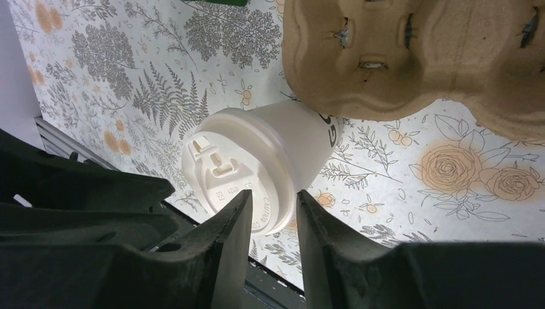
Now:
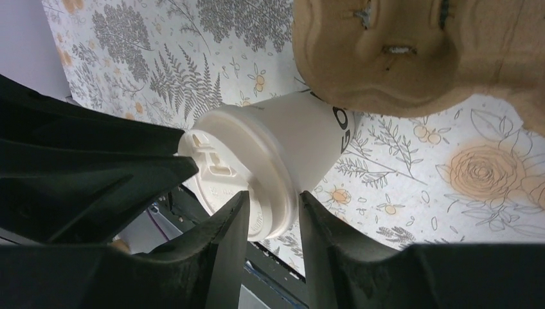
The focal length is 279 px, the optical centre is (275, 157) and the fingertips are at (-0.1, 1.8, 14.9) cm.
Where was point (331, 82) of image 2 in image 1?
[317, 93]
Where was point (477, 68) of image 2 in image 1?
[438, 78]
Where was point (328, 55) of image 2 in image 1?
[313, 70]
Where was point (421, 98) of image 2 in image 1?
[396, 103]
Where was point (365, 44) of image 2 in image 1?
[344, 60]
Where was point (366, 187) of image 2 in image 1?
[349, 189]
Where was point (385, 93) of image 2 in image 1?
[365, 100]
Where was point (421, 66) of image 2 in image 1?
[392, 78]
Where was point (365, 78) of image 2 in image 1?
[347, 88]
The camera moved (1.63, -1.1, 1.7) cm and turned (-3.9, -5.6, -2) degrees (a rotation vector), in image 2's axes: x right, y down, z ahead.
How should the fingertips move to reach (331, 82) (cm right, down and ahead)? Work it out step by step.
Same point in image 1: (317, 93)
Lens distortion: small
Corrected for the turn = (317, 93) rotated by (3.9, 5.6, 2) degrees = (349, 73)
Disparity in x = 349 - 331 = 18 px
Pixels from centre = 349 - 275 = 74 px
Depth = (focal length * move right - pixels from centre * move ahead) / disparity = (279 * 1.63 - 74 * 1.7) / 18 = (454.77 - 125.8) / 18 = 328.97 / 18 = 18.3 cm
Right of the camera = (x - centre x) * depth / focal length = (331 - 275) * 18.3 / 279 = 3.7 cm
Down from the camera = (y - centre y) * depth / focal length = (82 - 157) * 18.3 / 279 = -4.9 cm
Offset = (right, down, depth) - fingertips = (3.7, -4.9, 18.3) - (-0.1, 1.8, 14.9) = (3.8, -6.7, 3.4) cm
Between the fingers? no
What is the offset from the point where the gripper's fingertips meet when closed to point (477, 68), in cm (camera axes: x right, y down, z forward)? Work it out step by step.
Same point in image 1: (438, 78)
Lens distortion: small
Corrected for the turn = (438, 78) rotated by (3.9, 5.6, 2) degrees = (485, 58)
Disparity in y = 58 - 68 = -10 px
Pixels from centre = 58 - 157 = -99 px
Depth = (focal length * move down - pixels from centre * move ahead) / disparity = (279 * (-1.1) - (-99) * 1.7) / (-10) = (-306.9 - (-168.3)) / (-10) = -138.6 / (-10) = 13.9 cm
Right of the camera ≈ 10.3 cm
Down from the camera ≈ -4.5 cm
Offset = (right, down, depth) - fingertips = (10.3, -4.5, 13.9) - (-0.1, 1.8, 14.9) = (10.4, -6.3, -1.0) cm
Between the fingers? no
